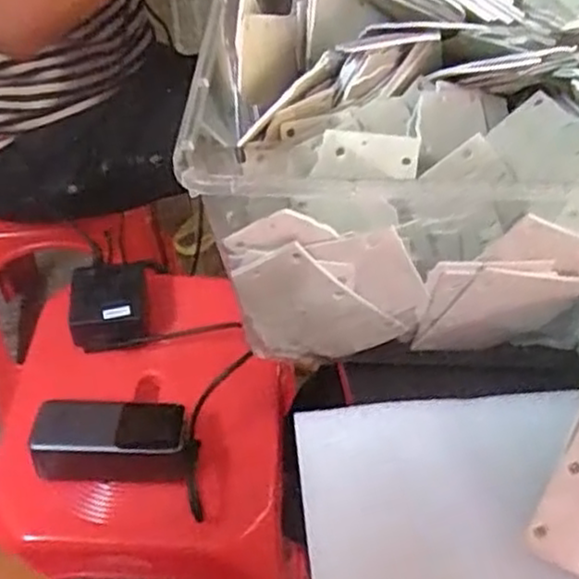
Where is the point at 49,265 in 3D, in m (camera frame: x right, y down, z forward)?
(-0.450, -0.044, 1.364)

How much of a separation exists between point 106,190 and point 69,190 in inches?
1.73

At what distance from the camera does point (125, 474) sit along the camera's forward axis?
64.9 cm

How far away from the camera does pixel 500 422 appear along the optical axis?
0.36 meters

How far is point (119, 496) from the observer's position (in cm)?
65.6

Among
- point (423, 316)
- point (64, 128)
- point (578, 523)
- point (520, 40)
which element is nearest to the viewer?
point (578, 523)

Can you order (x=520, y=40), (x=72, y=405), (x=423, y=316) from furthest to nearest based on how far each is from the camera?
(x=72, y=405) > (x=520, y=40) > (x=423, y=316)

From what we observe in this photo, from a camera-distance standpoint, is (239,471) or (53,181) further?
(53,181)

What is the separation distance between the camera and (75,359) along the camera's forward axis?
0.76 m

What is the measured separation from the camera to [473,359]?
394mm

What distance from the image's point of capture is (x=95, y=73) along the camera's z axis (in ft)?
2.65

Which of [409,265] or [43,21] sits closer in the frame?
[409,265]

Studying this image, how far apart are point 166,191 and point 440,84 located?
0.51 meters

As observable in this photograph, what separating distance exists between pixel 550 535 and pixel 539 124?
0.774 feet

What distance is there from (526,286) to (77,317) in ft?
1.65

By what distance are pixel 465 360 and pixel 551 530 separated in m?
0.11

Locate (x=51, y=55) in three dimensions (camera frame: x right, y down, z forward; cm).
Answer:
(-24.4, -24.0, 73.8)

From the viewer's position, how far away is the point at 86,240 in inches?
37.37

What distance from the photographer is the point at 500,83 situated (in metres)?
0.45

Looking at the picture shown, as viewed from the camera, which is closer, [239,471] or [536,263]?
[536,263]

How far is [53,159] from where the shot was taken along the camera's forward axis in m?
0.82

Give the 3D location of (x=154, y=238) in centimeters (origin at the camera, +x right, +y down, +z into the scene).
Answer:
(-20.9, -8.0, 113.3)

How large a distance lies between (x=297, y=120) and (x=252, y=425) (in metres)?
0.36
